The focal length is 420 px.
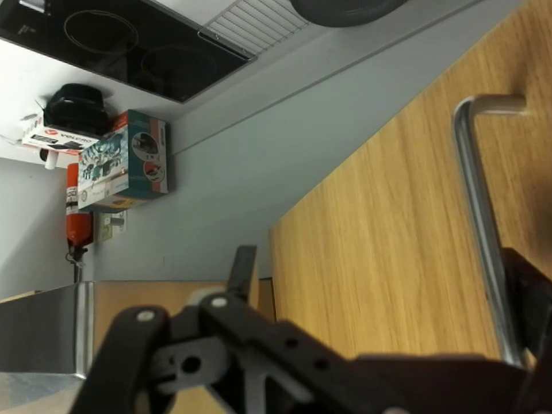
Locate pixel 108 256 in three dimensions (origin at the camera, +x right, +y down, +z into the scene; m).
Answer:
(-0.595, 0.178, 1.521)

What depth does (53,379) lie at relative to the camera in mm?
400

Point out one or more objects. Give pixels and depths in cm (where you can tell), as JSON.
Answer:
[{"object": "cooktop", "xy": [117, 46], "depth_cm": 96.2}, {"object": "wooden cabinet door", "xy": [376, 241]}, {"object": "bar-shaped metal handle", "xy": [478, 190]}]

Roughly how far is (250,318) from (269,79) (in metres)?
1.055

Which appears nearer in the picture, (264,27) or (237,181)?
(264,27)

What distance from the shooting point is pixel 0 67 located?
39.16 inches

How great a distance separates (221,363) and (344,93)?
0.903m

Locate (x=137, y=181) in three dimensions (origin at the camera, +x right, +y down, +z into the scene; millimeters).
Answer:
(-393, -71, 1205)

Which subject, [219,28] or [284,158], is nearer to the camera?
[219,28]

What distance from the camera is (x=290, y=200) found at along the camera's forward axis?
3.345 feet

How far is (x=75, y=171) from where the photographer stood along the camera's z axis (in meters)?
1.477

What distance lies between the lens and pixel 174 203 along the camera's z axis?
51.44 inches

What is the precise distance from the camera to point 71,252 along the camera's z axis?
1.559m

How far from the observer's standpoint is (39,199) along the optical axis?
61.16 inches

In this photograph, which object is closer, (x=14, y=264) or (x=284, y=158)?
(x=284, y=158)

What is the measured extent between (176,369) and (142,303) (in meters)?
0.303

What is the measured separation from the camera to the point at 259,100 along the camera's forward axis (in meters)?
1.118

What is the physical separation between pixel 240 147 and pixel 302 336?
3.535ft
